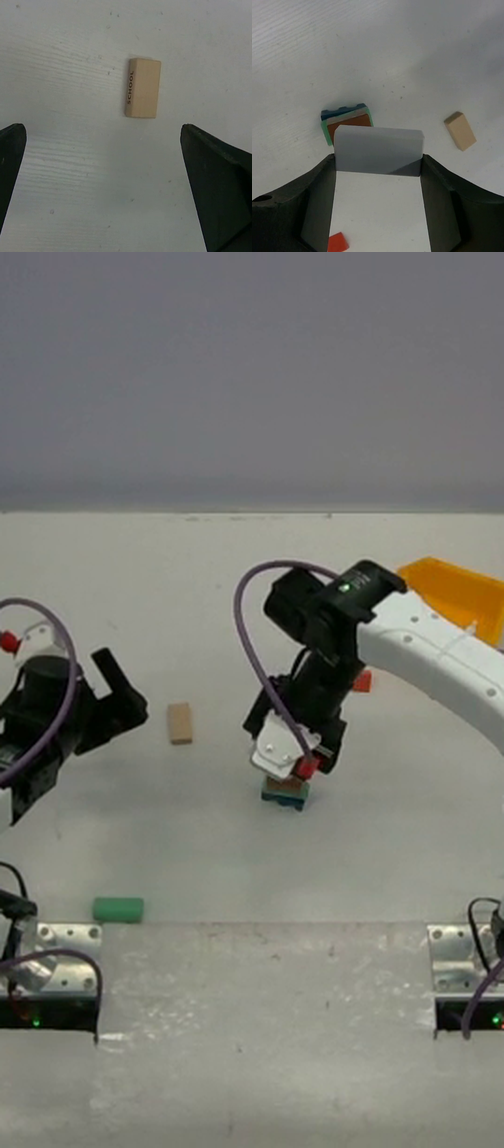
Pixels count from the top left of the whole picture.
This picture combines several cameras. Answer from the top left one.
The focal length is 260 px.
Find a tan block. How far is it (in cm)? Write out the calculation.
Position in the image: (142, 87)
Endpoints: (140, 118), (145, 58)
Size in pixels = √((145 − 140)² + (118 − 58)²) = 60 px
Real size ≈ 6.0 cm
Depth = focal length × real size ÷ size in pixels = 260 × 6.0 ÷ 60 = 26.0 cm
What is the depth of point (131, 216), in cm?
27.8
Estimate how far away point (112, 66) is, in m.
0.259
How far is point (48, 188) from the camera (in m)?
0.240
